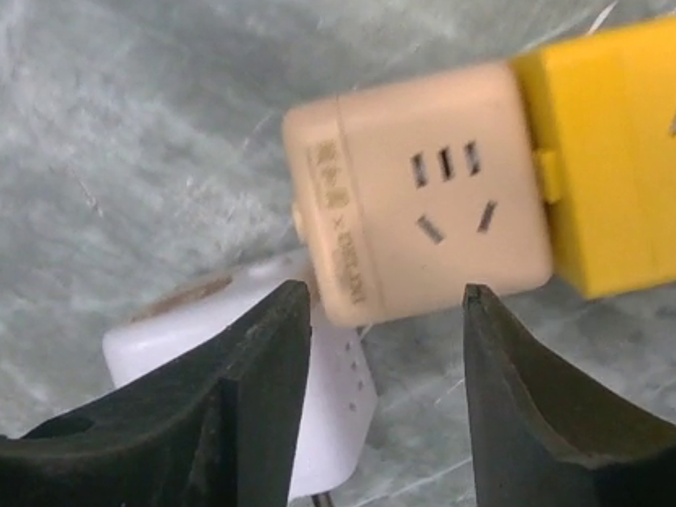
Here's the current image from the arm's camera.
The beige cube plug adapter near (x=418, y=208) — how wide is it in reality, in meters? 0.059
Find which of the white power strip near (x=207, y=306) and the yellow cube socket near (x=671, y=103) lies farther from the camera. white power strip
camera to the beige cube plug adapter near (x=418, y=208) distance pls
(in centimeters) 16.7
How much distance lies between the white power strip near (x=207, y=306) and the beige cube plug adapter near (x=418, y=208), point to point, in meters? 0.061
